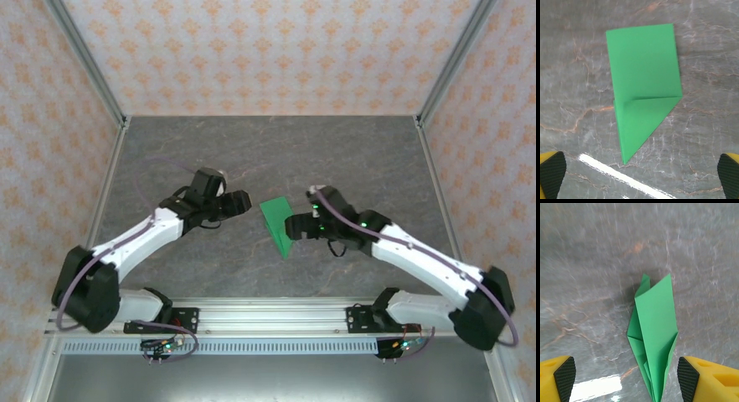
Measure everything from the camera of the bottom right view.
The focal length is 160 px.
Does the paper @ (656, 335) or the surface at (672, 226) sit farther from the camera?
The surface at (672, 226)

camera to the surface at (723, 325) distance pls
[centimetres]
38.3 cm

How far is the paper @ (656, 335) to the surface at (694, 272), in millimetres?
164 mm

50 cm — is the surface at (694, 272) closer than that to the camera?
Yes

